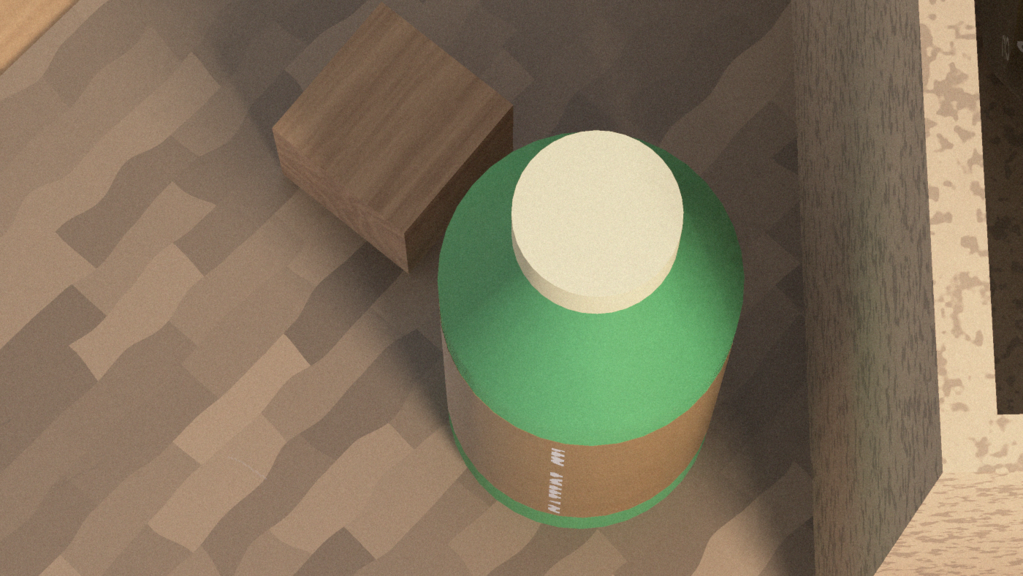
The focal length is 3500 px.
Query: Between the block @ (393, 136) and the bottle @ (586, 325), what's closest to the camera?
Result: The bottle.
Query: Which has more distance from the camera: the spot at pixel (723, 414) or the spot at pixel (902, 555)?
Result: The spot at pixel (723, 414).
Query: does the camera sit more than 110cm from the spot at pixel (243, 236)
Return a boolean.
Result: False
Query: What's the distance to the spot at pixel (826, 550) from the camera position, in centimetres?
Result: 73.0cm.
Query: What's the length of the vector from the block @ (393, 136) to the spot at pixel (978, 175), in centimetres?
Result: 21.6cm.
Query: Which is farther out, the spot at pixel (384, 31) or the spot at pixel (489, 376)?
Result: The spot at pixel (384, 31).
